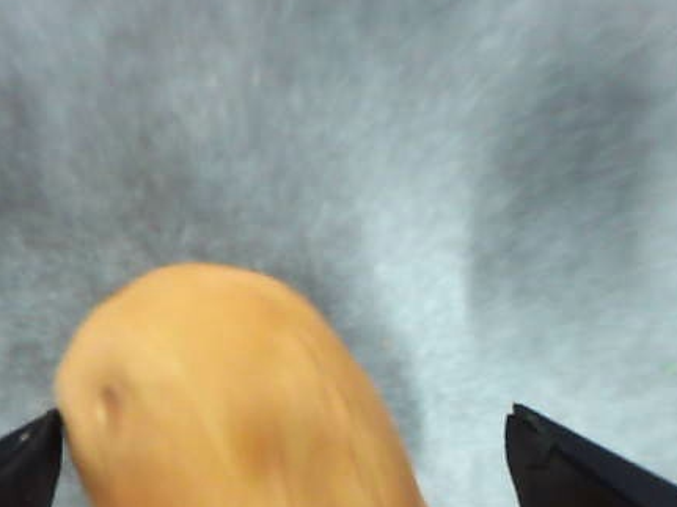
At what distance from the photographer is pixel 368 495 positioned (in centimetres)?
12.0

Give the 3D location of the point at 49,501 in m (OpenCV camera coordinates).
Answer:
(-0.049, 0.042, 0.116)

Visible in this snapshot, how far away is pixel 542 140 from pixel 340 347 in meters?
0.07

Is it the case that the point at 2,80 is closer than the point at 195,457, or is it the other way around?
the point at 195,457

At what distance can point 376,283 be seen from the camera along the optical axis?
16.9 centimetres

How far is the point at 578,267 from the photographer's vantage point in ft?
0.57

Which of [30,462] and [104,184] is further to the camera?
[104,184]

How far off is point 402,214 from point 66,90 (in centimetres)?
8.1

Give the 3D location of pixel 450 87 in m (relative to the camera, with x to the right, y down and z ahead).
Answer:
(0.025, -0.038, 0.166)

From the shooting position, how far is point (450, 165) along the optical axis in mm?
168

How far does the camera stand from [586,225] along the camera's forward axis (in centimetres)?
17.3

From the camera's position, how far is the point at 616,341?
17.6 cm

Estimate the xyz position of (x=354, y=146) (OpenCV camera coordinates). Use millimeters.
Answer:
(3, -24, 165)

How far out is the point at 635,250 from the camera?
174 millimetres

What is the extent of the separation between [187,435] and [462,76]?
10.2 centimetres

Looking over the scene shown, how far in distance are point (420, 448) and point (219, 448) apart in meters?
0.07

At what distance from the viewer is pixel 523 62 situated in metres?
0.17

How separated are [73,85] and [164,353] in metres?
0.07

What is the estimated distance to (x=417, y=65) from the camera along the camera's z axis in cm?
16.5

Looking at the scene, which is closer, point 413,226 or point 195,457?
point 195,457

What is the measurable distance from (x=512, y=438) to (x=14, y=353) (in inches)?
4.43
